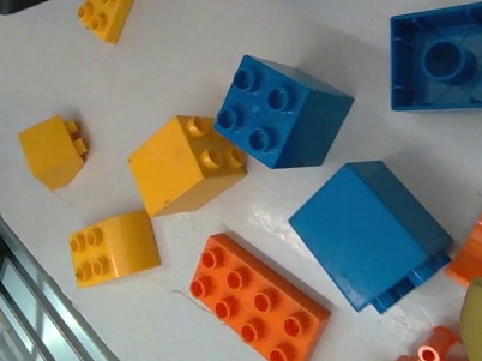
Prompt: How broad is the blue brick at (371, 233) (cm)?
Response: 4.1cm

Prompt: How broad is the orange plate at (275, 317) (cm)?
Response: 3.2cm

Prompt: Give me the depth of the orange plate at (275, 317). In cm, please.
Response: 19.8cm

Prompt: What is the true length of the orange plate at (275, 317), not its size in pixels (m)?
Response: 0.061m

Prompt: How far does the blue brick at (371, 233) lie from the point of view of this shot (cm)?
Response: 15.0cm

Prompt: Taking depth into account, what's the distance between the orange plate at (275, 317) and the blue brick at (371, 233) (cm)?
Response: 7.0cm

